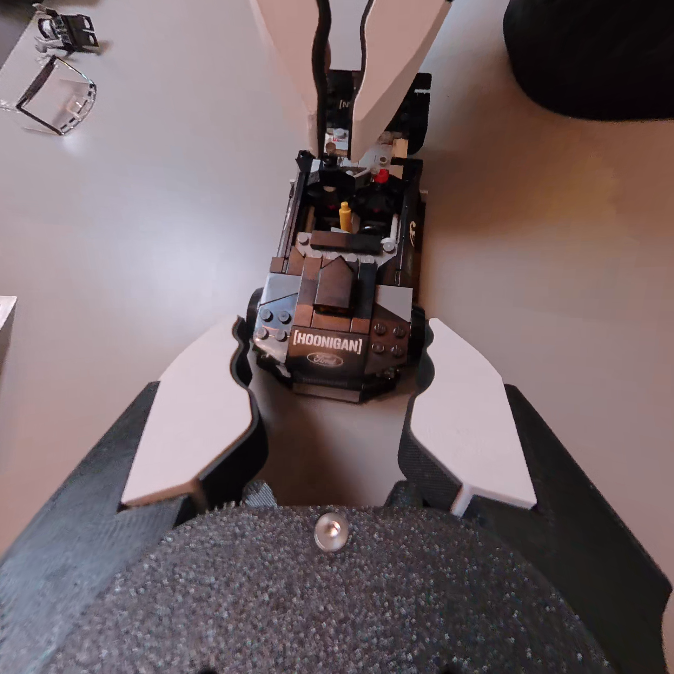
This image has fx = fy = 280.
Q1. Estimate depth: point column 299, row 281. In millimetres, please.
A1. Approx. 125 millimetres

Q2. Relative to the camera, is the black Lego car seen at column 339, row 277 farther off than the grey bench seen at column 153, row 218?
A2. No

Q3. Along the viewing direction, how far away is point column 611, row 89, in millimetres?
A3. Approx. 162 millimetres

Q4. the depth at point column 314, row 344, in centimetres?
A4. Approx. 11.5 centimetres

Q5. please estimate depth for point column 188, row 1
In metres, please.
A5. Approx. 0.222 metres

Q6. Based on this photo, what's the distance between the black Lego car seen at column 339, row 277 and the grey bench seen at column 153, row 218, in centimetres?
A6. Approx. 13.4 centimetres

